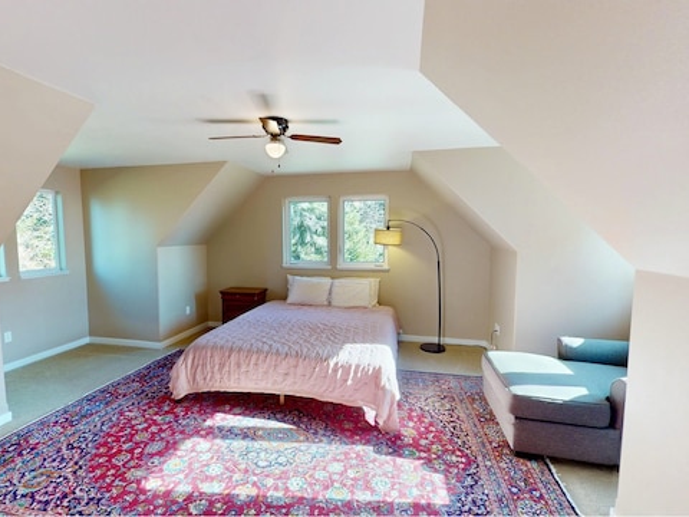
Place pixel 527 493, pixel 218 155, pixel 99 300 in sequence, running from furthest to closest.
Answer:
pixel 99 300 → pixel 218 155 → pixel 527 493

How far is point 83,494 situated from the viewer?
1.86 meters

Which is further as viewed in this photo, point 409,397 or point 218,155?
point 218,155

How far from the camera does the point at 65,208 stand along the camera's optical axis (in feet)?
13.7

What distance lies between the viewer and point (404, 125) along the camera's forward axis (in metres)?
2.83

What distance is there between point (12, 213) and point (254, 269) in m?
3.12

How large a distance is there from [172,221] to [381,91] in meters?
3.17

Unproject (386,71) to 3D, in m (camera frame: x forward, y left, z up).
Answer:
(1.88, -0.22, 1.00)

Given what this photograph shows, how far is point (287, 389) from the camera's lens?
2788mm

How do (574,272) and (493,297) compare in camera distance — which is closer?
(574,272)

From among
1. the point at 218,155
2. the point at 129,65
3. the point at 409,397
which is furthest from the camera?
the point at 218,155

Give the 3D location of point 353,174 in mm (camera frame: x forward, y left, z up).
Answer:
(4938, -108, 1185)

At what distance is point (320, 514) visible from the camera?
1.81 m

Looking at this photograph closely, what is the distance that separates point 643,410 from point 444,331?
346 centimetres

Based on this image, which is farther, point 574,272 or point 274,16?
point 574,272

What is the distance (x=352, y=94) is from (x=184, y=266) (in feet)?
12.4

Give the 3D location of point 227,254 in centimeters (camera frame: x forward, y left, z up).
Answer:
(537, 186, 6)

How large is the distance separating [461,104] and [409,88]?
52cm

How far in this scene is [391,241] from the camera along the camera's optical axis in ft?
15.2

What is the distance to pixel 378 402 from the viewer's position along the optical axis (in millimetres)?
2589

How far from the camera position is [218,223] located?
520 cm

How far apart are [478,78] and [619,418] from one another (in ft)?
7.00

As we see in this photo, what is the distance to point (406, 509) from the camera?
6.15 feet
